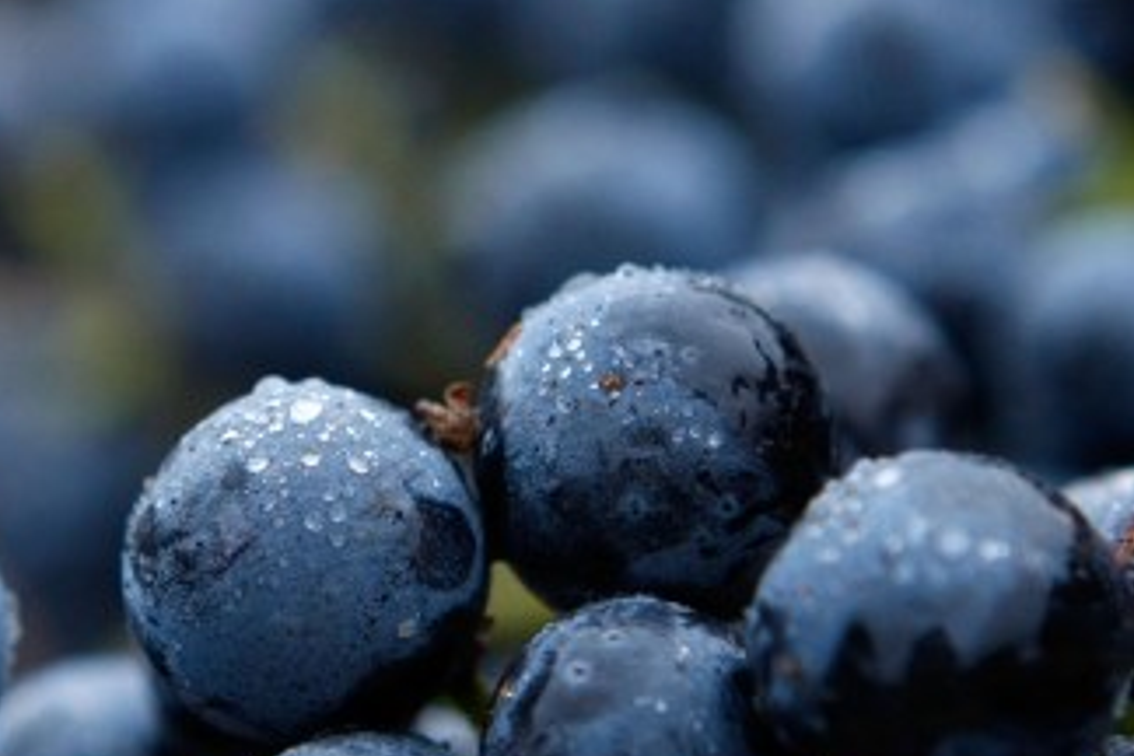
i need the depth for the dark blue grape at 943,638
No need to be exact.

approximately 12 centimeters

